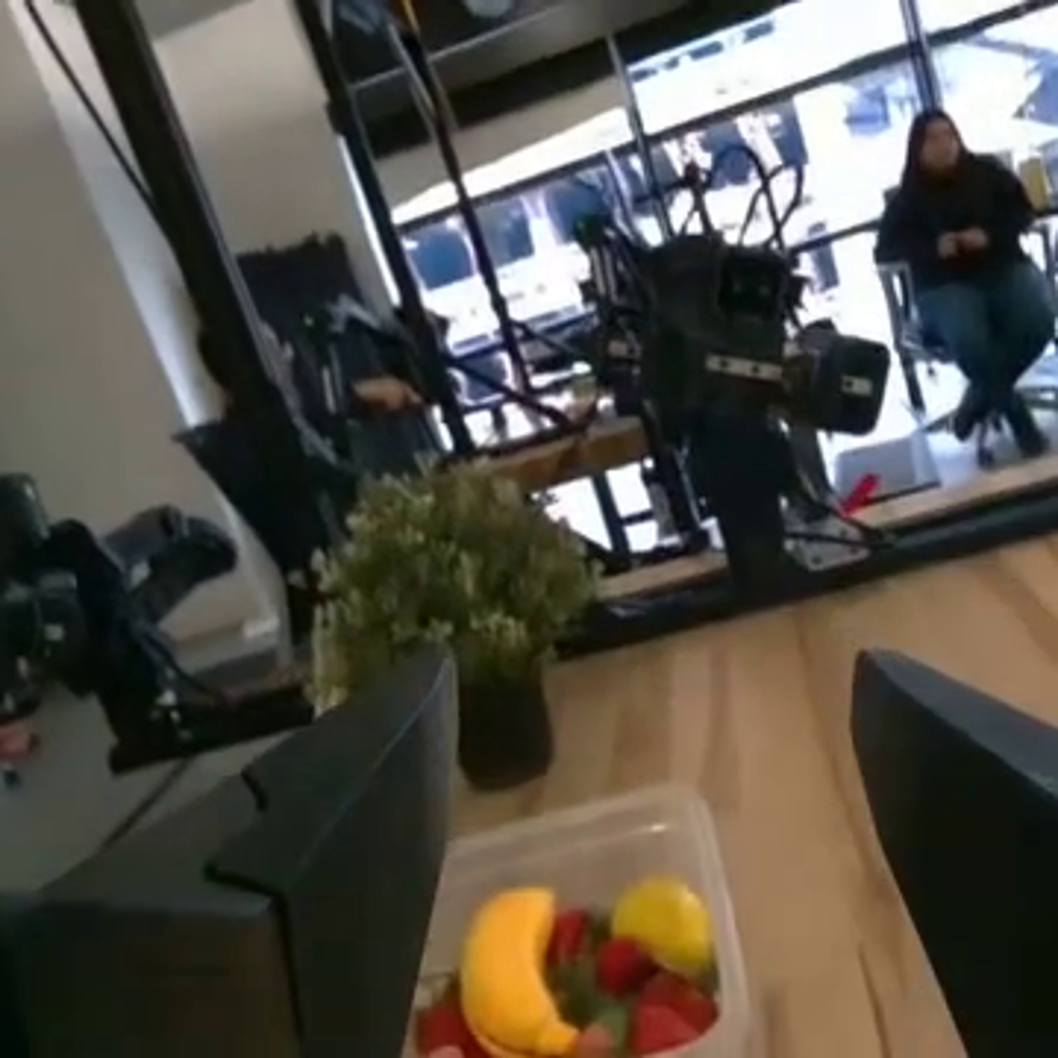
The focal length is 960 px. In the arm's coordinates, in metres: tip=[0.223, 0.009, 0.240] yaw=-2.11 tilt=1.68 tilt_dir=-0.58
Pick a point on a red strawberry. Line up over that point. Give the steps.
Red strawberry: at (624, 965)
Going straight down, the gripper lands: below the picture
Gap right in the picture ≈ -0.064 m
Gap up in the picture ≈ 0.244 m
Picture right, in the arm's axes = (cos(yaw), sin(yaw)) = (cos(-2.11), sin(-2.11)) = (-0.513, -0.858)
Picture up, in the arm's axes = (-sin(yaw), cos(yaw)) = (0.858, -0.513)
Move = gap right × picture right + gap up × picture up = -0.064 × (-0.513, -0.858) + 0.244 × (0.858, -0.513) = (0.242, -0.070) m
New position = tip + move = (0.223, 0.009) + (0.242, -0.070) = (0.465, -0.061) m
Length of the move = √(0.242² + (-0.070)²) = 0.252 m
Lined up to begin with (within 0.02 m)? 0.252 ≥ 0.02, so no
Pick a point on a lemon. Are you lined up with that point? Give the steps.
Lemon: at (662, 921)
Going straight down, the gripper lands: below the picture
Gap right in the picture ≈ -0.045 m
Gap up in the picture ≈ 0.260 m
Picture right, in the arm's axes = (cos(yaw), sin(yaw)) = (cos(-2.11), sin(-2.11)) = (-0.513, -0.858)
Picture up, in the arm's axes = (-sin(yaw), cos(yaw)) = (0.858, -0.513)
Move = gap right × picture right + gap up × picture up = -0.045 × (-0.513, -0.858) + 0.260 × (0.858, -0.513) = (0.246, -0.095) m
New position = tip + move = (0.223, 0.009) + (0.246, -0.095) = (0.469, -0.086) m
Length of the move = √(0.246² + (-0.095)²) = 0.264 m
Lined up (within 0.02 m)? 0.264 ≥ 0.02, so no
